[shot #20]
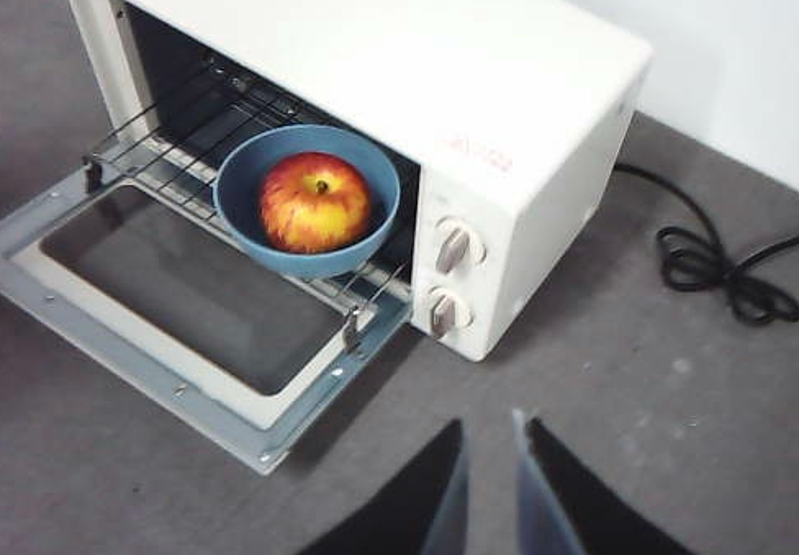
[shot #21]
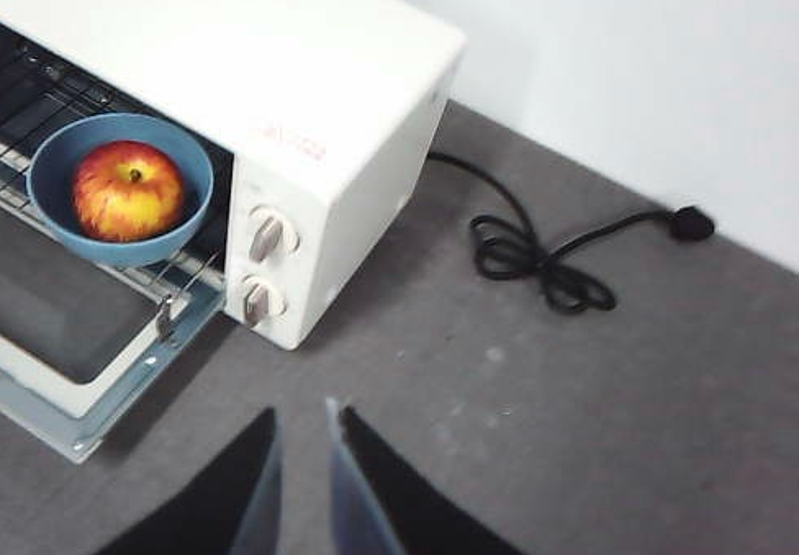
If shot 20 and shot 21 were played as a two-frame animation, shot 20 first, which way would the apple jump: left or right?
left

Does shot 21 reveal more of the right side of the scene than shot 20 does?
yes

